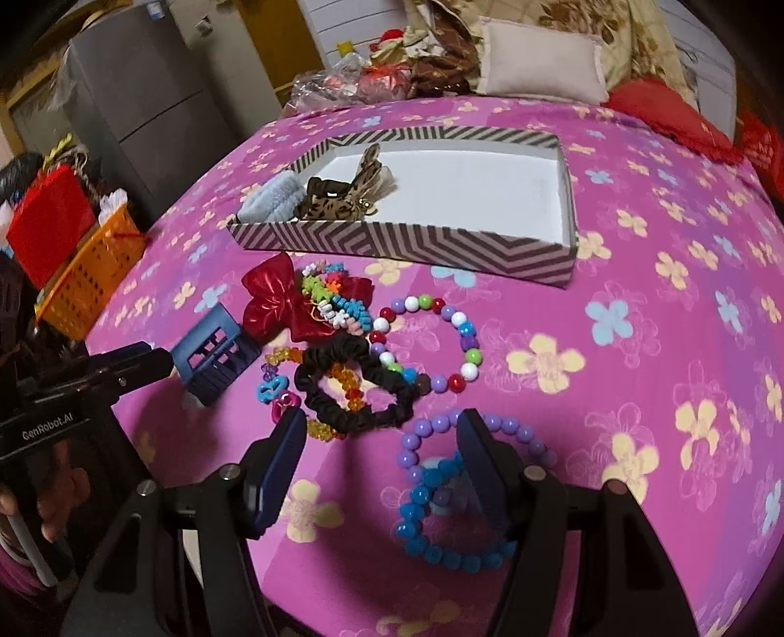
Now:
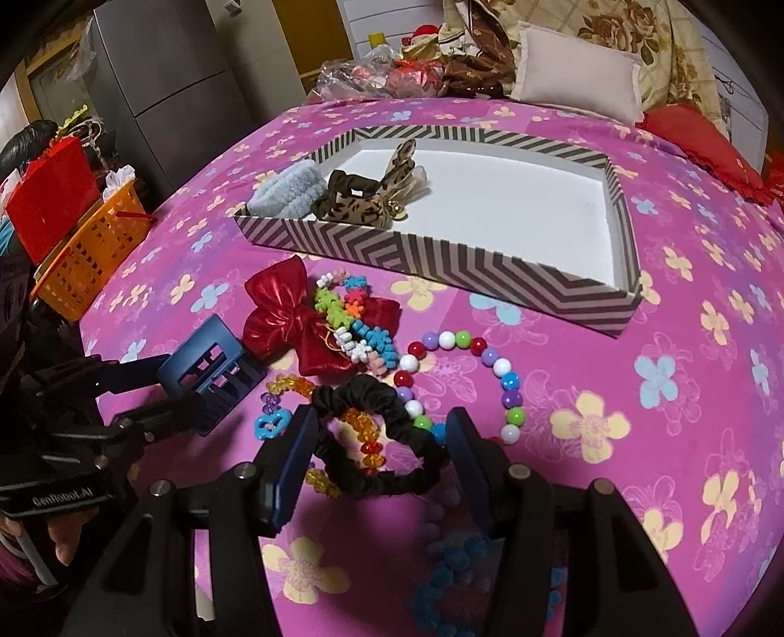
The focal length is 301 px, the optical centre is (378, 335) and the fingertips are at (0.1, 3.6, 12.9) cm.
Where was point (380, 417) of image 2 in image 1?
[357, 364]
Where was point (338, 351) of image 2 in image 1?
[322, 321]
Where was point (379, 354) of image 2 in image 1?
[356, 319]
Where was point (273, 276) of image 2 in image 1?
[265, 270]
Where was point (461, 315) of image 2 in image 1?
[424, 284]
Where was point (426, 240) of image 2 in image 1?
[387, 225]
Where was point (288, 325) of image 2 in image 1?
[280, 307]
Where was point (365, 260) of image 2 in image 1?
[342, 250]
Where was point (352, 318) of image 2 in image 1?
[331, 293]
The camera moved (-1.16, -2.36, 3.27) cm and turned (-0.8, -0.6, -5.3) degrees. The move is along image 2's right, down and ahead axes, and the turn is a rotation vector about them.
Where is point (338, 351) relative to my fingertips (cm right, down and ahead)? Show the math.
In image 1: (322, 321)
Lens distortion: small
With the camera's turn undone = (322, 321) rotated by (0.8, 0.6, 5.3) degrees = (327, 312)
Disparity in y = 312 - 351 = -39 px
Pixels from centre = 312 - 335 = -23 px
Depth = (focal length * move down - pixels from centre * move ahead) / disparity = (301 * (-2.36) - (-23) * 3.27) / (-39) = (-710.36 - (-75.21)) / (-39) = -635.15 / (-39) = 16.3 cm
Right of the camera = (x - centre x) * depth / focal length = (338 - 378) * 16.3 / 301 = -2.2 cm
Down from the camera = (y - centre y) * depth / focal length = (351 - 335) * 16.3 / 301 = 0.9 cm
From the fingertips = (right, down, depth) - fingertips = (-2.2, 0.9, 16.3) - (0.1, 3.6, 12.9) = (-2.3, -2.7, 3.4) cm
Between the fingers? no
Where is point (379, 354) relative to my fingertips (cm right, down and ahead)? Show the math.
In image 1: (356, 319)
Lens distortion: small
With the camera's turn undone = (356, 319) rotated by (0.8, 0.6, 5.3) degrees = (361, 313)
Disparity in y = 313 - 354 = -41 px
Pixels from centre = 313 - 335 = -22 px
Depth = (focal length * move down - pixels from centre * move ahead) / disparity = (301 * (-2.36) - (-22) * 3.27) / (-41) = (-710.36 - (-71.94)) / (-41) = -638.42 / (-41) = 15.6 cm
Right of the camera = (x - centre x) * depth / focal length = (379 - 378) * 15.6 / 301 = 0.1 cm
Down from the camera = (y - centre y) * depth / focal length = (354 - 335) * 15.6 / 301 = 1.0 cm
From the fingertips = (right, down, depth) - fingertips = (0.1, 1.0, 15.6) - (0.1, 3.6, 12.9) = (0.0, -2.6, 2.7) cm
Between the fingers? no
